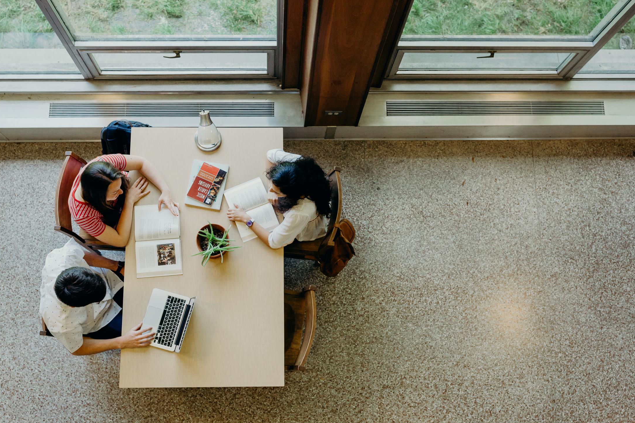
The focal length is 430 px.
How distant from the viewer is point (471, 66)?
10.1ft

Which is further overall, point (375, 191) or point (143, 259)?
point (375, 191)

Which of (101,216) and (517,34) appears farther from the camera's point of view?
(517,34)

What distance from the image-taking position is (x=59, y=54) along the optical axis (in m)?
2.90

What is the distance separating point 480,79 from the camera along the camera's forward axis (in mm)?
3153

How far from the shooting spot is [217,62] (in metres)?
2.99

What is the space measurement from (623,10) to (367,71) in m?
1.64

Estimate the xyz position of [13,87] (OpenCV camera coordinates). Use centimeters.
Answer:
(-207, -84, 296)

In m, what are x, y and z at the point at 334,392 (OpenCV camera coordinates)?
(0.11, 1.13, 2.70)

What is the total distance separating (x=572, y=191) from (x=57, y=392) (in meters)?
3.68

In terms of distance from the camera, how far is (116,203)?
2.29m

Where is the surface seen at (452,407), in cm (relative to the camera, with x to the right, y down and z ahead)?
(84, 122, 271)

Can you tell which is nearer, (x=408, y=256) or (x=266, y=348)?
(x=266, y=348)

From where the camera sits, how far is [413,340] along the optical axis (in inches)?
111

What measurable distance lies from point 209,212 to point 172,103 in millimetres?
1226

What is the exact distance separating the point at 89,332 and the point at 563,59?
3.45m

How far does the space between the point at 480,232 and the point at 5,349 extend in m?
3.16

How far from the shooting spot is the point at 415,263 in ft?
9.71

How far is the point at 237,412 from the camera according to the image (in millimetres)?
2631

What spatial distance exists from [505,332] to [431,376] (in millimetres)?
580

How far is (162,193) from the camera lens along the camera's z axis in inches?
84.3
